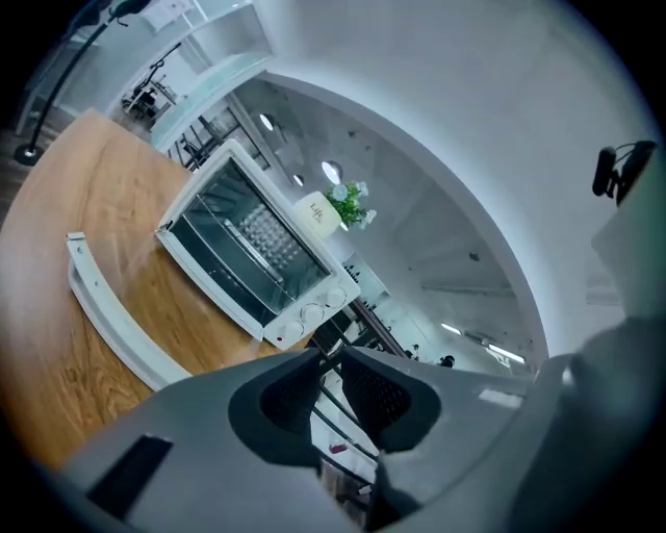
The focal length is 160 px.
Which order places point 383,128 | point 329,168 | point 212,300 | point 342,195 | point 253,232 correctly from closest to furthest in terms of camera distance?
point 212,300, point 342,195, point 253,232, point 383,128, point 329,168

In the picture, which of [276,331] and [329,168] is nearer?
[276,331]

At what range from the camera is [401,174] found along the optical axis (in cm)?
271.2

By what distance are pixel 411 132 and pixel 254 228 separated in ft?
4.615

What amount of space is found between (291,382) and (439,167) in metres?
1.546

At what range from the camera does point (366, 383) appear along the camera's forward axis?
7.5 cm

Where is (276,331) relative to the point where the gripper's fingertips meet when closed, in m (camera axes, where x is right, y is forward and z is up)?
(-0.138, 0.235, -0.099)

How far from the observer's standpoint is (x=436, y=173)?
1057 millimetres

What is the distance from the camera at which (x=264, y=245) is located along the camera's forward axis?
0.528 metres

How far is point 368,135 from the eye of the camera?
2455 mm

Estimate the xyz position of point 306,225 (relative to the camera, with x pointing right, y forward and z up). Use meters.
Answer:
(-0.048, 0.295, 0.081)

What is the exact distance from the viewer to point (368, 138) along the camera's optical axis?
251.7 centimetres

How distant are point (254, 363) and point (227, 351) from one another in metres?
0.263

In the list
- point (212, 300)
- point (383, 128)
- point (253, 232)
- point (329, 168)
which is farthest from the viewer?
point (329, 168)

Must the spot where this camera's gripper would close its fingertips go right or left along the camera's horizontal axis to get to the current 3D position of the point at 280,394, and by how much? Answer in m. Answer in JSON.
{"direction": "left", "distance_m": 0.032}

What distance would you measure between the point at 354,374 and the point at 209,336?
290 millimetres

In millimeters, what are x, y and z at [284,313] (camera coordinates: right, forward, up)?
(-107, 342, -107)

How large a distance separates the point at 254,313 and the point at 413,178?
3.361 meters

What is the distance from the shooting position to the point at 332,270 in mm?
334

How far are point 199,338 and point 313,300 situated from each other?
23.7 cm

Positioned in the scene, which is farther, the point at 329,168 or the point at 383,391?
the point at 329,168

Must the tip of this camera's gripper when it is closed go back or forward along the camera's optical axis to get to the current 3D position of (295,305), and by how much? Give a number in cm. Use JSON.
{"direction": "forward", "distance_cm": 23.0}

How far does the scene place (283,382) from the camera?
62mm

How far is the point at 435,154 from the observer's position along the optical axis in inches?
37.11

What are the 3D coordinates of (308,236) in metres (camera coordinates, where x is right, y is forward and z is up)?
(-0.045, 0.301, 0.059)

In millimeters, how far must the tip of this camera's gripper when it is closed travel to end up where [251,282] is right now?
309

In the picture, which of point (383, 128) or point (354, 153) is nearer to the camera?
point (383, 128)
